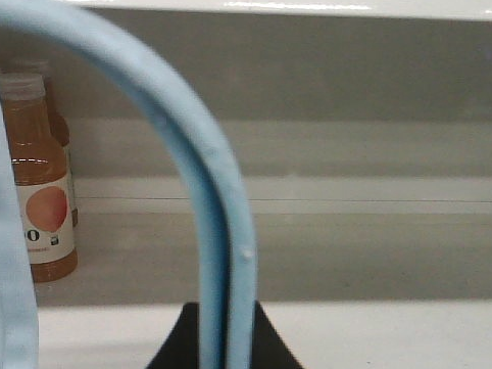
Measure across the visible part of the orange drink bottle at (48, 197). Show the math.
Real span ≈ 18.5 cm
Endpoints: (26, 73), (62, 277)
Apparent span = √((62 − 26)² + (277 − 73)²) = 207 px
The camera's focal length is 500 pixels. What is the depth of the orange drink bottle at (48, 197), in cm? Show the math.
Depth = focal length × real span / apparent span = 500 × 18.5 / 207 = 44.7 cm
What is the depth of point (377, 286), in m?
0.493
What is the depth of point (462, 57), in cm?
58.7
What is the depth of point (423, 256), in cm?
55.0
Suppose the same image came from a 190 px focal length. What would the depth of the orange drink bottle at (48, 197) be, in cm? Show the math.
Depth = focal length × real span / apparent span = 190 × 18.5 / 207 = 17.0 cm
